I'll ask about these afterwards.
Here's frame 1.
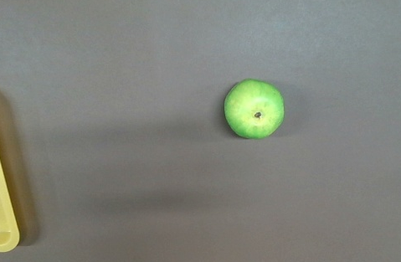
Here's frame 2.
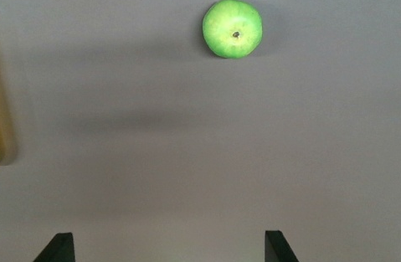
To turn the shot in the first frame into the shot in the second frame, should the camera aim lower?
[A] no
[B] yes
[B]

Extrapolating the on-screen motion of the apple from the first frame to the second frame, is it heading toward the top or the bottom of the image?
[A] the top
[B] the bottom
[A]

